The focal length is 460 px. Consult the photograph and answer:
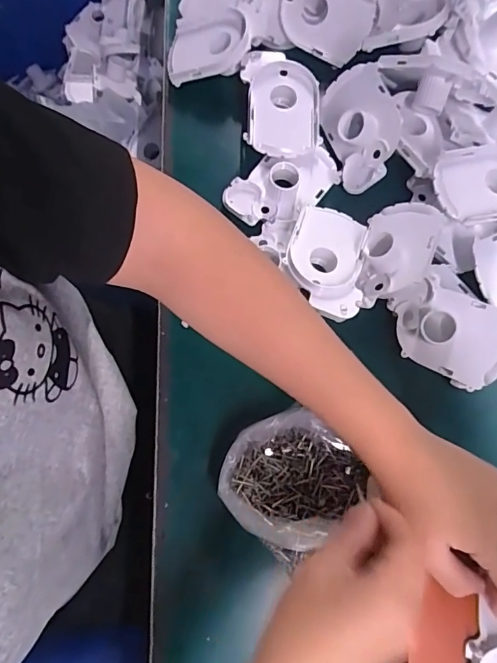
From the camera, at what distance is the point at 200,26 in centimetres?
43.3

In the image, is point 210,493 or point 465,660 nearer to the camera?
point 465,660

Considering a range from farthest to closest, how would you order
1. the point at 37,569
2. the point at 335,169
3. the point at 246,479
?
the point at 335,169 → the point at 246,479 → the point at 37,569

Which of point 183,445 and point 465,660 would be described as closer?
point 465,660

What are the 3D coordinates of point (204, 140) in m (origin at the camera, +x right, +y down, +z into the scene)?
(-0.043, -0.189, 0.452)

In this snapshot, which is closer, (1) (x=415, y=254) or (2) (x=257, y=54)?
(1) (x=415, y=254)

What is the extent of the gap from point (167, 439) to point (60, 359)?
0.388ft

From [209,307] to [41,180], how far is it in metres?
0.124

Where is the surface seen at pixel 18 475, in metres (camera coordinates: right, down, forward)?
(-0.143, 0.090, 0.283)

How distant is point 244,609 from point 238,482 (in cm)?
9.8

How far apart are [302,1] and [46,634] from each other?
683mm

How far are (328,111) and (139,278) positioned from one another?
0.837 ft

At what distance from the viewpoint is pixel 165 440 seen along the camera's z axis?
1.217 ft

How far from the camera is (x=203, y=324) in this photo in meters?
0.314

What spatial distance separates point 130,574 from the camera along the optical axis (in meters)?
0.510

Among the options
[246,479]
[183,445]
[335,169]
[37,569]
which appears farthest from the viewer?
[335,169]

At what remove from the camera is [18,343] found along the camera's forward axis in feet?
0.850

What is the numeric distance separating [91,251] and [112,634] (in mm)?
433

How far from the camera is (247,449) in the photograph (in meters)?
0.343

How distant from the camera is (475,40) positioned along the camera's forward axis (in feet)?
1.382

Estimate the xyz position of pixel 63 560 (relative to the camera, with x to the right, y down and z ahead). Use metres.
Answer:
(-0.123, 0.152, 0.303)

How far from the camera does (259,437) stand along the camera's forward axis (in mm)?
345

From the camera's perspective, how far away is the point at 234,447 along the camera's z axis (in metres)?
0.336
